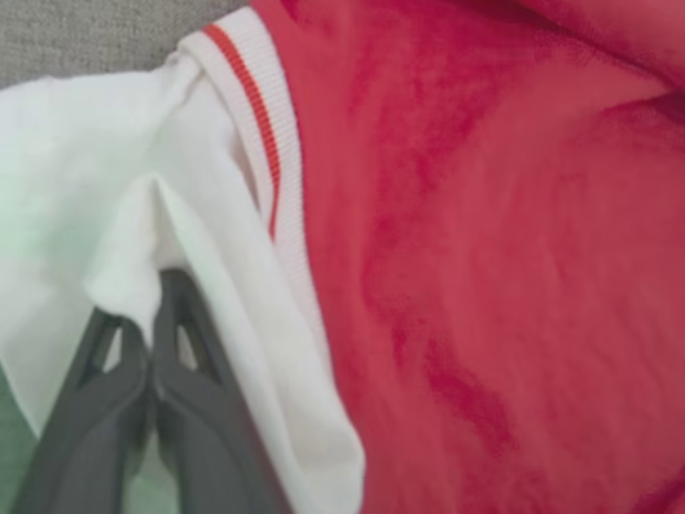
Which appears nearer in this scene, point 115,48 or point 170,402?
point 170,402

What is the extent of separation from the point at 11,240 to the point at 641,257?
0.164m

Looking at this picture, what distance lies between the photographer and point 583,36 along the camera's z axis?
0.617 feet

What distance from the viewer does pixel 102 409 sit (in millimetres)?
68

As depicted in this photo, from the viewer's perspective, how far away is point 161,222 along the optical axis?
9.0 cm

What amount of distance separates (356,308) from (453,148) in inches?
1.98

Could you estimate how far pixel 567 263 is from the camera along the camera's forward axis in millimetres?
179

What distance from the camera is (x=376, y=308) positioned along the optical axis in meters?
0.140

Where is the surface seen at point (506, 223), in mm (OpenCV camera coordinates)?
(38, -9, 167)

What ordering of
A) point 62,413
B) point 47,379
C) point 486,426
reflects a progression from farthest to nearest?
point 486,426 > point 47,379 > point 62,413

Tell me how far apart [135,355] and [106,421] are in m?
0.010

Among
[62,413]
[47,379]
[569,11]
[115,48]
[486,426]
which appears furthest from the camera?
[569,11]

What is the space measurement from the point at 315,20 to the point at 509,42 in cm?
6.6

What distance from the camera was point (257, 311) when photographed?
9.8 cm

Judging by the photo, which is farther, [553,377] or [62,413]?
[553,377]

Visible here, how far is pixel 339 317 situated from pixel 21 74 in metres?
0.079

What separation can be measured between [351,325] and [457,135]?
5.8 centimetres

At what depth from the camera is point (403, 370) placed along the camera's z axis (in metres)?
0.141

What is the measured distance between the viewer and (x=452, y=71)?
0.549 ft

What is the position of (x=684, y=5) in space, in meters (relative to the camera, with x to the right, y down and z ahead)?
(0.091, -0.069, 0.193)

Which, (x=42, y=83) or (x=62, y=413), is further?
(x=42, y=83)

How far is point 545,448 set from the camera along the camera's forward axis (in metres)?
0.159

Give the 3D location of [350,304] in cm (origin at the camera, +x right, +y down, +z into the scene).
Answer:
(0.1, 0.9, 13.3)
